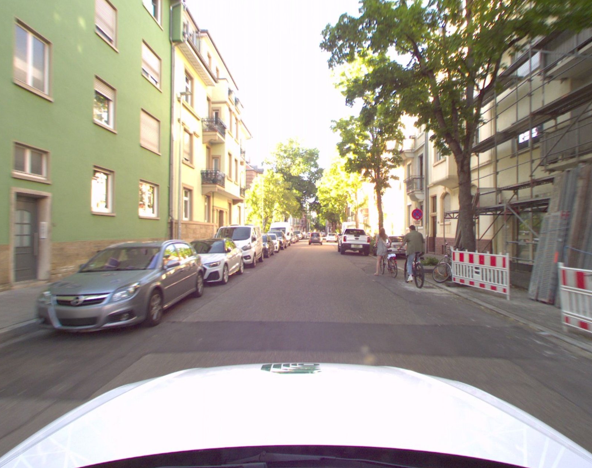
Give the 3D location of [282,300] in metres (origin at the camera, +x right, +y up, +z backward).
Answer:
(-0.32, -1.48, -8.09)

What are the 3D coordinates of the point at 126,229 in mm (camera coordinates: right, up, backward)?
(-6600, 152, -13676)

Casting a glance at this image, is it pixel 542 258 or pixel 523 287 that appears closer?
pixel 542 258

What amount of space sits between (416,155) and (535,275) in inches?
801

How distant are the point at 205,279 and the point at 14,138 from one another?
18.8 ft

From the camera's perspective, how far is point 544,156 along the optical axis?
33.9 ft

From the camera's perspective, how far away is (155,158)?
635 inches

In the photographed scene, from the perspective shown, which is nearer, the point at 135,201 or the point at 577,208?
the point at 577,208

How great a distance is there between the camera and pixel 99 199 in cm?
1254

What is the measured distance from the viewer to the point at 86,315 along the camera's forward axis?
517cm

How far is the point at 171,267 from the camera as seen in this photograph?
274 inches

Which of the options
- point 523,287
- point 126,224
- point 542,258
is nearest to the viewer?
point 542,258

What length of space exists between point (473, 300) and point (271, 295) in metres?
4.82

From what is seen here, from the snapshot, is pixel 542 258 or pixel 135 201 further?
pixel 135 201

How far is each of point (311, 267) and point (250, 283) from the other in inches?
200

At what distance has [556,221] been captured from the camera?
27.0 ft

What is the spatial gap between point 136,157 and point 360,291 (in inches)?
420

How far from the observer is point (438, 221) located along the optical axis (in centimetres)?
2287

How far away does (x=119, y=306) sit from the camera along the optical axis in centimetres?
535

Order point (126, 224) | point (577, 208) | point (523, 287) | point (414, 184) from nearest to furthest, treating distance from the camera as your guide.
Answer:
point (577, 208), point (523, 287), point (126, 224), point (414, 184)

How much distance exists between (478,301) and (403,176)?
79.3 ft

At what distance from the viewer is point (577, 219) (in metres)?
7.74

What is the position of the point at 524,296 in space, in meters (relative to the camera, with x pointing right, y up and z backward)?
(5.57, -1.51, -8.98)
